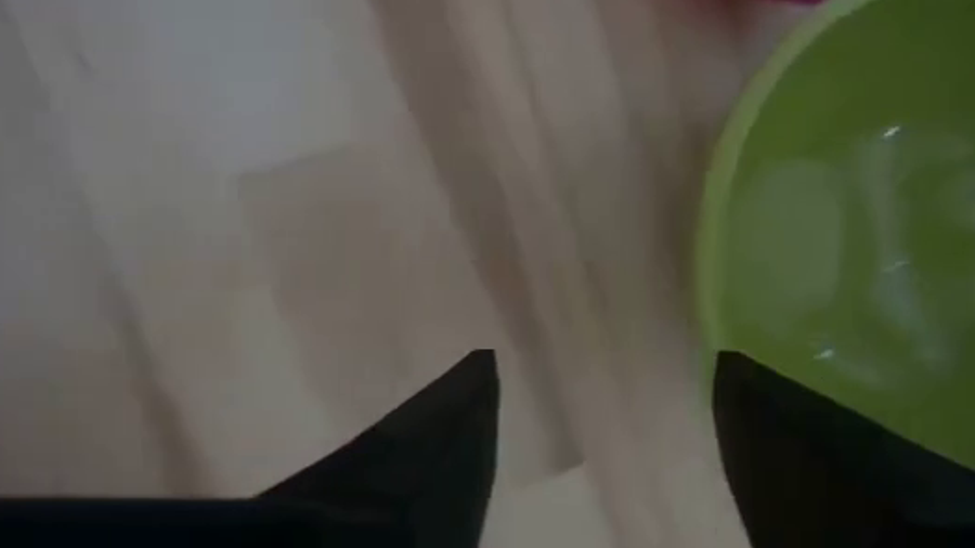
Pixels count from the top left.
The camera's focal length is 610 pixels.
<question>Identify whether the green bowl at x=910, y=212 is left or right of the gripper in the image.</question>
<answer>right</answer>
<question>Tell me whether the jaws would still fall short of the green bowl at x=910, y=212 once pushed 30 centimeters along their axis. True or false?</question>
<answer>false</answer>
